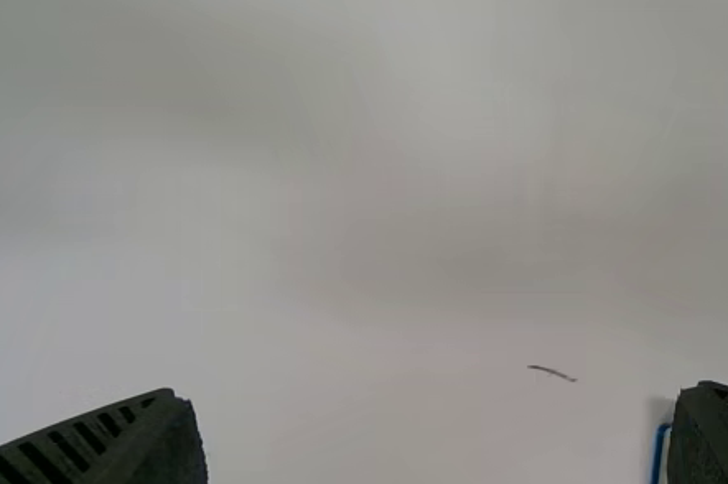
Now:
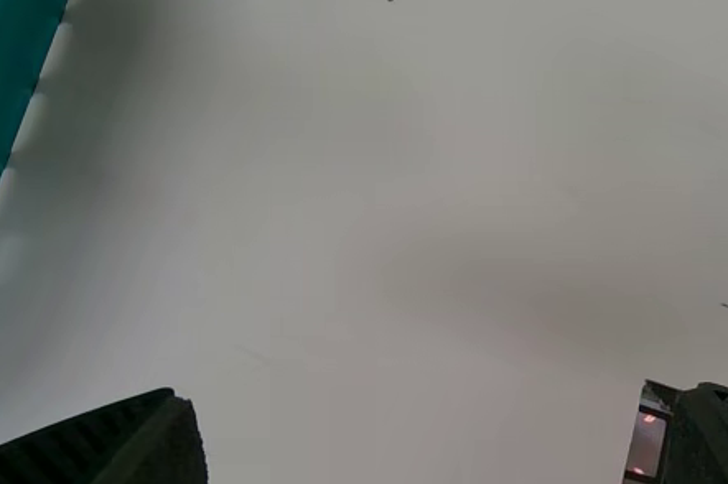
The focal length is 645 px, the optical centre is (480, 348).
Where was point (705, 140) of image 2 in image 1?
[487, 130]
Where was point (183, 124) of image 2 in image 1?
out of view
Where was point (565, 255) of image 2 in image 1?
[273, 346]
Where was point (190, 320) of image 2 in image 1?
out of view
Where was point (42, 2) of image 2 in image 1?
out of view
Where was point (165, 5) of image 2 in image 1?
out of view
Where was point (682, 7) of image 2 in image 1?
out of view
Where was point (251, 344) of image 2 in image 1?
out of view
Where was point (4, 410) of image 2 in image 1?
out of view
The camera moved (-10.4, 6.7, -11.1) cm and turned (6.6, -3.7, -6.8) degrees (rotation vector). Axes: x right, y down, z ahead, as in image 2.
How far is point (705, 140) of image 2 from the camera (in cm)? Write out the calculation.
Match in image 1: (487, 130)
Lens distortion: small
Without the rotation = (487, 130) rotated by (-6.6, 3.7, 6.8) degrees = (549, 214)
Disparity in x = 549 − 705 = -156 px
Pixels from centre = 549 − 480 = 69 px
Depth = (focal length × move right − pixels from centre × move ahead) ÷ disparity = (645 × (-10.4) − 69 × (-11.1)) ÷ (-156) = (-6708 − (-765.9)) ÷ (-156) = -5942.1 ÷ (-156) = 38.1 cm
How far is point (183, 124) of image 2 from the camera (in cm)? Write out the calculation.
Match in image 1: out of view, so can't triangulate
Estimated depth ≈ 28.4 cm
